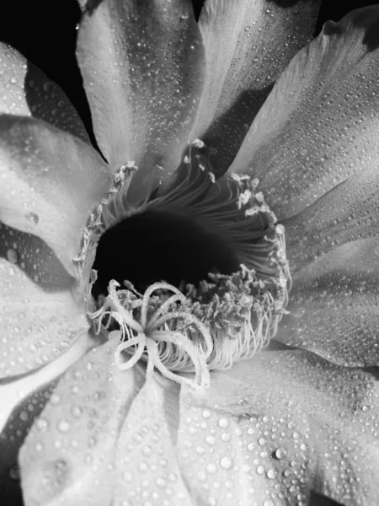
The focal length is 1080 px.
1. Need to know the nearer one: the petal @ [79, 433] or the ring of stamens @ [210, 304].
The petal is nearer the lens.
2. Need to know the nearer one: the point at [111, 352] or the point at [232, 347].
The point at [111, 352] is nearer the lens.
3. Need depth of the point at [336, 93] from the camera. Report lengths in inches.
Roughly 7.2 inches from the viewpoint.
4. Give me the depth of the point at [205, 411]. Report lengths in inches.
The point at [205, 411] sits about 7.0 inches away.
